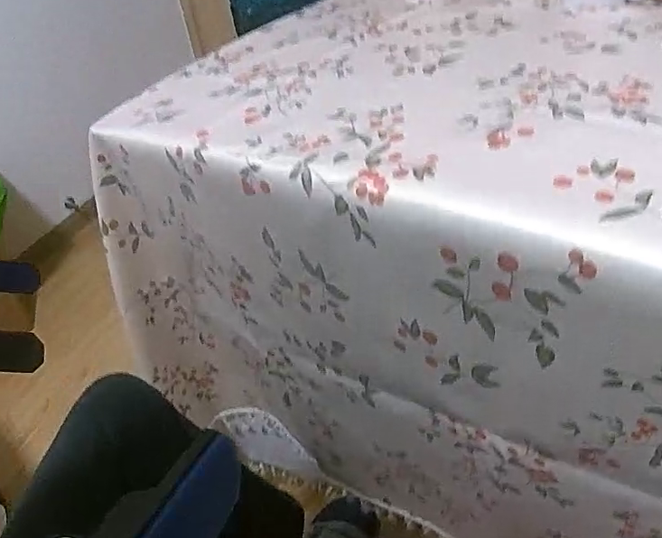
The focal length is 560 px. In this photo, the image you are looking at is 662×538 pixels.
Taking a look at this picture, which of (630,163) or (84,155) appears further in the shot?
(84,155)

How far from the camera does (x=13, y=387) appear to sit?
143.2cm

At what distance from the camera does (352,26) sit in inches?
23.49

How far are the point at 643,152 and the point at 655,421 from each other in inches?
6.24

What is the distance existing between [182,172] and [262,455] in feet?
1.975

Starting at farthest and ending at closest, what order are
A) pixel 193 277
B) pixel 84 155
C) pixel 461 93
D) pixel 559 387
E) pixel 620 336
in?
pixel 84 155, pixel 193 277, pixel 461 93, pixel 559 387, pixel 620 336

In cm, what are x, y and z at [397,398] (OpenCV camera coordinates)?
(5.3, 10.6, 44.6)

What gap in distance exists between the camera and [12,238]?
1876 millimetres

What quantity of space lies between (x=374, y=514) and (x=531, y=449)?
0.614 m

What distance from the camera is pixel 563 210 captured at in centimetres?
25.7

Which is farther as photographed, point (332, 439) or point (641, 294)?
point (332, 439)

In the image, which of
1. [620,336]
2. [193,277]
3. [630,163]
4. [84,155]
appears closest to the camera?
[620,336]

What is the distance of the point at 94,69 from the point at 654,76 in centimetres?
204.2

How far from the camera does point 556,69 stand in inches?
15.65

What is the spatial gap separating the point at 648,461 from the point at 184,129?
433 mm

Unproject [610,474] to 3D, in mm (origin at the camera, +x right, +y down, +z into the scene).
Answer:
(184, 141, 324)

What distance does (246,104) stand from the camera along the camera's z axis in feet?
1.531

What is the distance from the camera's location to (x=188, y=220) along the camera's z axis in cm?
49.6

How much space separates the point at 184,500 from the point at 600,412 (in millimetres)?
275

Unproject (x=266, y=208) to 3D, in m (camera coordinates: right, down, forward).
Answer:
(-0.046, -0.042, 0.392)

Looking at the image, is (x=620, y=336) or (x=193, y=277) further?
(x=193, y=277)

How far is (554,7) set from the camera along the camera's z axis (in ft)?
1.759

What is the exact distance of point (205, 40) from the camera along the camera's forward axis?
211.0 centimetres
